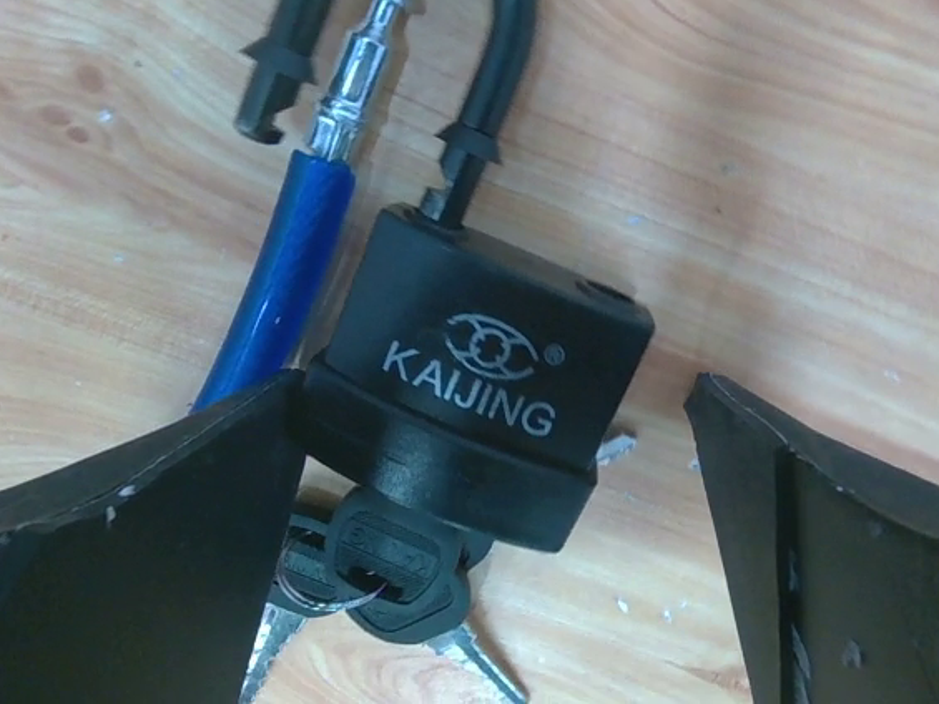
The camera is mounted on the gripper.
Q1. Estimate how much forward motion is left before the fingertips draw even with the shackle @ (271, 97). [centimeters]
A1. 3.0cm along the approach axis.

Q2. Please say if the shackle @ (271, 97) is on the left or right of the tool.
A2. Left.

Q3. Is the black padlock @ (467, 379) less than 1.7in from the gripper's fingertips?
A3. Yes.

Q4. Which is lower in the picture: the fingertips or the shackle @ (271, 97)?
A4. In the picture, the fingertips appear lower than the shackle @ (271, 97).

